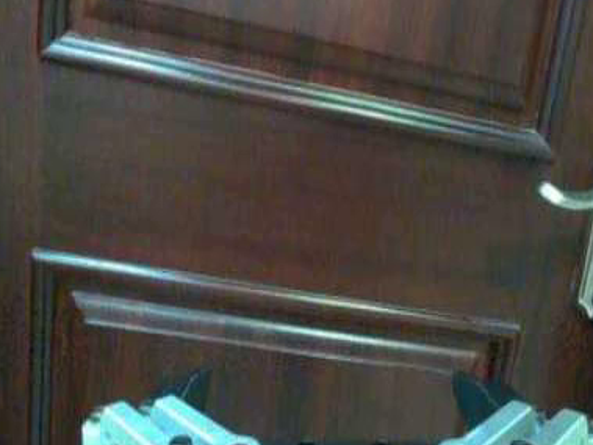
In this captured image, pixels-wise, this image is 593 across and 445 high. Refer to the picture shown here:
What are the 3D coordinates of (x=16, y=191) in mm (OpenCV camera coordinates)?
(-223, -18, 408)

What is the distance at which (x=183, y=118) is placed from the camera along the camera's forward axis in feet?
1.343

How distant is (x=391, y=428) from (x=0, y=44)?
0.407 metres

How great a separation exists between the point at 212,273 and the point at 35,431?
188mm

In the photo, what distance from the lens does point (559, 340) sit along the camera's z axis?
0.470 metres

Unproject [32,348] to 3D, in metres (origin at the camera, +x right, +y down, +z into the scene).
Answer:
(-0.223, 0.080, 0.433)

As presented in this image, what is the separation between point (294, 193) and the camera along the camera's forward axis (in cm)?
42.7

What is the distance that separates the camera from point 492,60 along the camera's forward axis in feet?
1.378

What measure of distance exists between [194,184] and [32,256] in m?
0.140

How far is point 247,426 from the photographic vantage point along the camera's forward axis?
463 millimetres

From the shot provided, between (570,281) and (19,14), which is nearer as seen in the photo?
(19,14)

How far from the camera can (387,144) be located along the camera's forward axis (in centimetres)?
42.5

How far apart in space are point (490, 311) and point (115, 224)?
333mm

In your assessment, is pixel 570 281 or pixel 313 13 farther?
pixel 570 281

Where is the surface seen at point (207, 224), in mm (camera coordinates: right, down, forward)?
(-75, 1, 426)

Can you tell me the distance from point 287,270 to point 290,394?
3.45 inches

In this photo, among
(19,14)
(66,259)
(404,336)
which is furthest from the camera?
(404,336)

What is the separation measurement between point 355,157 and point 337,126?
2.5 centimetres

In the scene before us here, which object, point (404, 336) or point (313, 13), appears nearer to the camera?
point (313, 13)

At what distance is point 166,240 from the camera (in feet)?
1.398

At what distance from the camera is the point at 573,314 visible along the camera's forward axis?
46.5 centimetres

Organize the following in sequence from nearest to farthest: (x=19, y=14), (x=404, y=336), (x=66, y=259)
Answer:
(x=19, y=14) → (x=66, y=259) → (x=404, y=336)

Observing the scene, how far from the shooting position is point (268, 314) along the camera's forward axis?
1.459ft
